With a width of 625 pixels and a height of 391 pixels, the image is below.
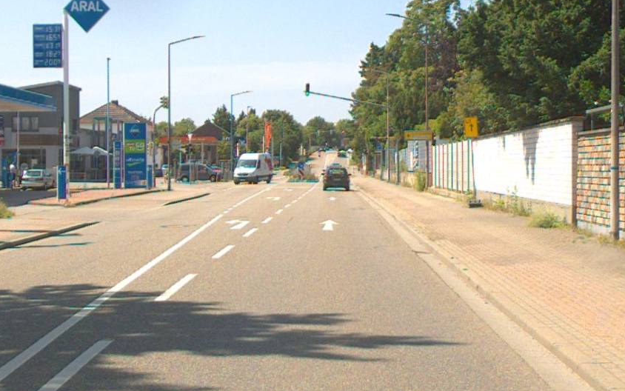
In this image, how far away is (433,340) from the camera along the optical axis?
1051 centimetres

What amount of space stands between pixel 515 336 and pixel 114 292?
5.38 m

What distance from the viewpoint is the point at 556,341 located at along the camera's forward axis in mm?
10106

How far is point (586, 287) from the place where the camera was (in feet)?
48.6

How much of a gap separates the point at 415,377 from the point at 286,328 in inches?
102

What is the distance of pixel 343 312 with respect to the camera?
40.6 ft

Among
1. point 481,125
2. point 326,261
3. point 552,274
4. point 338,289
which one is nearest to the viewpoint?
point 338,289

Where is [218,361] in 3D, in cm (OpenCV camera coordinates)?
(-73, 122, 930)

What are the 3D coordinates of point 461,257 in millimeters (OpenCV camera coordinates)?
(2396, 942, 19191)

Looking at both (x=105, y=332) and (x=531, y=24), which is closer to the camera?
(x=105, y=332)

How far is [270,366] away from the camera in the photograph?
916 centimetres

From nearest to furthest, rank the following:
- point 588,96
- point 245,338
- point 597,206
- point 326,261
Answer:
point 245,338, point 326,261, point 597,206, point 588,96

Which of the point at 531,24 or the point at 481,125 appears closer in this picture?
the point at 531,24

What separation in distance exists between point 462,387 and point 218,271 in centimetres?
923

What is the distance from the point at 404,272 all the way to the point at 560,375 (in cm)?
864

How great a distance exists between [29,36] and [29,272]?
37.4m

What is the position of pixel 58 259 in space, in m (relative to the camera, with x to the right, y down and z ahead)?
(-4.33, 1.04, 20.48)

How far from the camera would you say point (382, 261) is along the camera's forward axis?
19420 mm

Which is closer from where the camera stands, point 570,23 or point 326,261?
point 326,261

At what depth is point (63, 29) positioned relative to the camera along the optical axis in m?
53.5

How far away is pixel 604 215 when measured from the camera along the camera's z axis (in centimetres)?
2350

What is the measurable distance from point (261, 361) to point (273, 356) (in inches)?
13.1

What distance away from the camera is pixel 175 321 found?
11590mm
